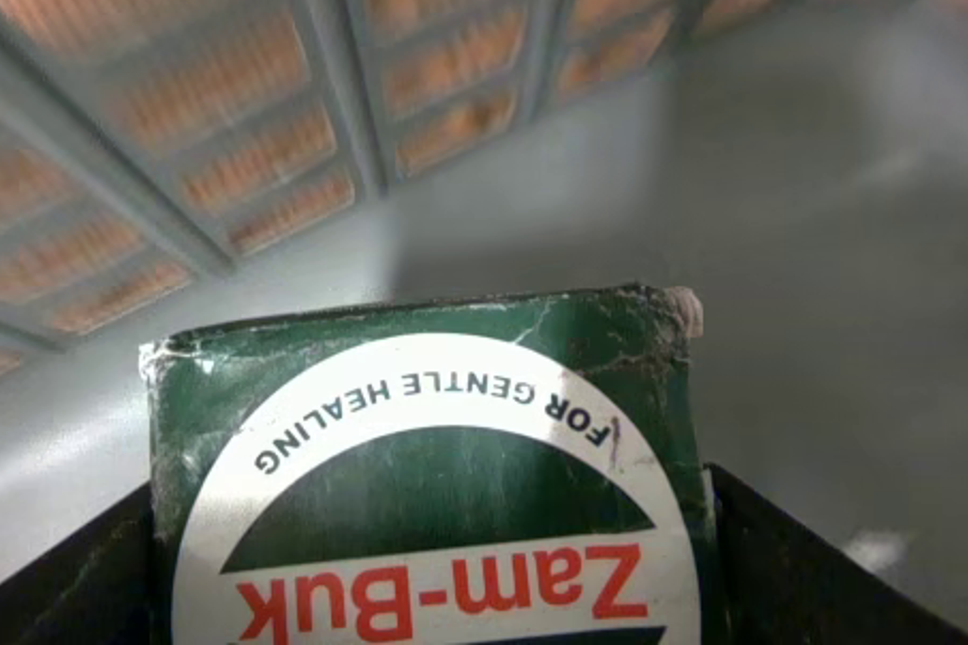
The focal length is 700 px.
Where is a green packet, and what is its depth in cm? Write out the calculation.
Location: (426, 481)
Edge pixels: (153, 494), (697, 463)
Size in the image = sqrt((697 - 153)**2 + (494 - 463)**2) = 545 px
Physical size ~ 5.9 cm
Distance = focal length * physical size / size in the image = 700 * 5.9 / 545 = 7.6 cm
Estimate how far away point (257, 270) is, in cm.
14.6
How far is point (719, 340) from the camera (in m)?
0.156
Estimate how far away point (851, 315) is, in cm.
15.8
